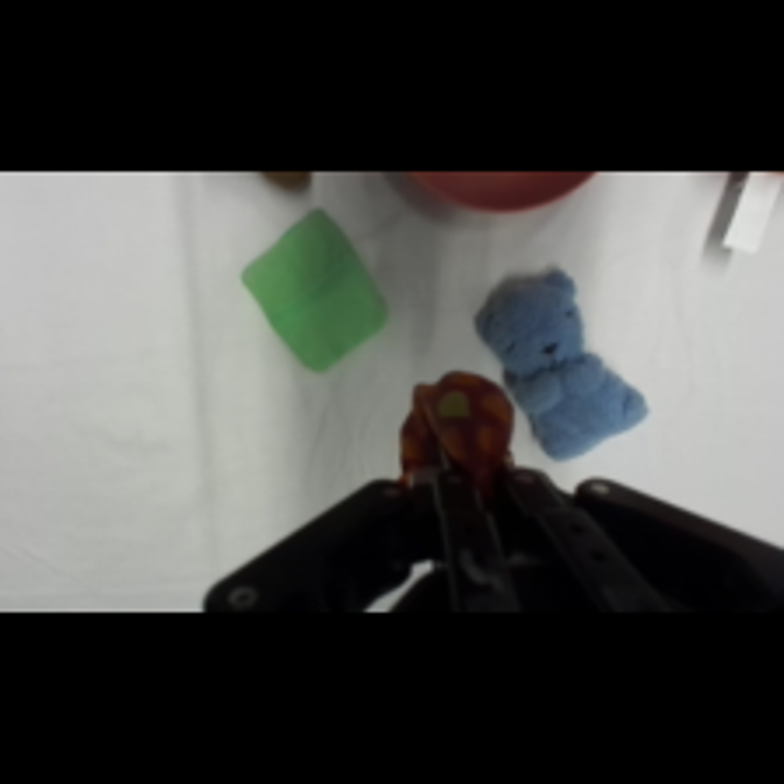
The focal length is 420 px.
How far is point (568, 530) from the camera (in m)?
0.090
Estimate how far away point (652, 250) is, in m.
0.346
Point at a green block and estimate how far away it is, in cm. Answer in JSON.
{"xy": [316, 288], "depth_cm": 29.6}
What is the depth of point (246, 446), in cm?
36.2
